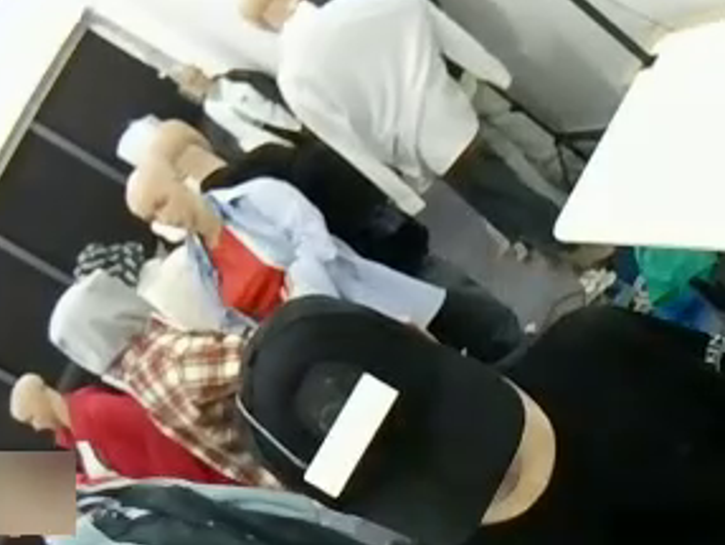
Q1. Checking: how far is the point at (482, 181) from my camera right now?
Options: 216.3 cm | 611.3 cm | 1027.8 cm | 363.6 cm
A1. 363.6 cm

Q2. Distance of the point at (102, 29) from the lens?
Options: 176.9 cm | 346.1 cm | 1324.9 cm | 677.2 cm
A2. 677.2 cm

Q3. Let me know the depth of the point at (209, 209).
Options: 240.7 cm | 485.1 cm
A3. 240.7 cm

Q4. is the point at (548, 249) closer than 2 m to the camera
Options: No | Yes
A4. No

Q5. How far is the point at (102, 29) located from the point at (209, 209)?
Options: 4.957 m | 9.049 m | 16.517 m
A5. 4.957 m

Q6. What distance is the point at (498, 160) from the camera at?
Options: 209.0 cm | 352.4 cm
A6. 352.4 cm

